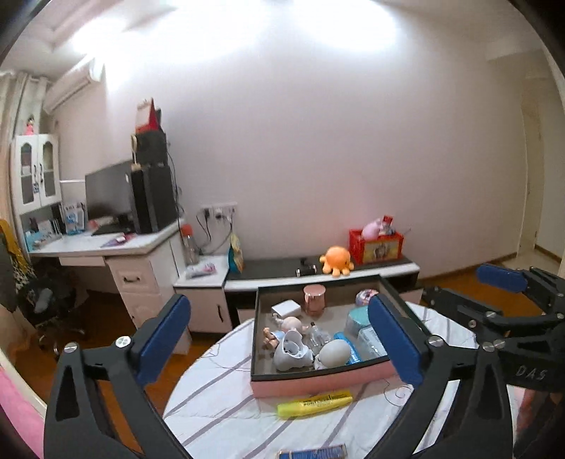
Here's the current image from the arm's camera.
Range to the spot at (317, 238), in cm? 144.5 cm
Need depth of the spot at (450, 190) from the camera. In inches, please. 53.4 in
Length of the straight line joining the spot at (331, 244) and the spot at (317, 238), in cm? 11.2 cm
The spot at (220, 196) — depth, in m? 1.352 m
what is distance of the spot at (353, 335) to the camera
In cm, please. 34.6 cm
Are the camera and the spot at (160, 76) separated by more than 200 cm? no
